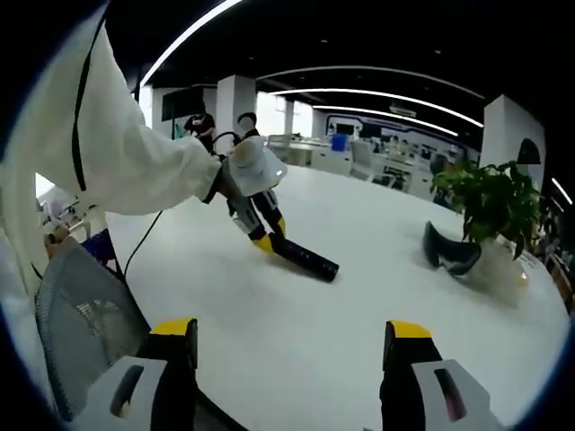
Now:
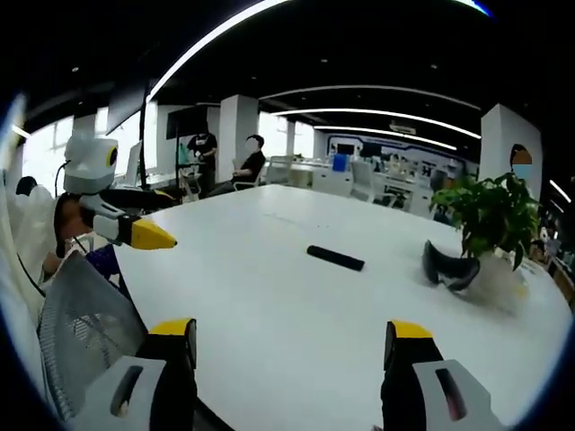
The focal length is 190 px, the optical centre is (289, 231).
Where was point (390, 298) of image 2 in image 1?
[391, 279]
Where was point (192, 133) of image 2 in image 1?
[189, 114]
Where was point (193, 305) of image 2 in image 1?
[191, 288]
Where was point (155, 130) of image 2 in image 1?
[151, 113]
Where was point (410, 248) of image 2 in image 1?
[410, 228]
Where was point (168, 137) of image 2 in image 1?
[163, 119]
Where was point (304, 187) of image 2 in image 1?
[302, 165]
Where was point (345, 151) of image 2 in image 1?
[344, 131]
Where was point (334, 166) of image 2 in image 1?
[333, 146]
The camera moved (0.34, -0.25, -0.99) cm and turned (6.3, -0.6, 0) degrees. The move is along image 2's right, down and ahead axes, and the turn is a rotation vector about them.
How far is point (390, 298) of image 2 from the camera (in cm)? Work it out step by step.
In image 1: (391, 279)
Lens distortion: too large to triangulate
Estimated depth ≈ 32.3 cm
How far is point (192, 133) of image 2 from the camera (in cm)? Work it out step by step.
In image 1: (189, 114)
Lens distortion: too large to triangulate
Estimated depth ≈ 161.2 cm
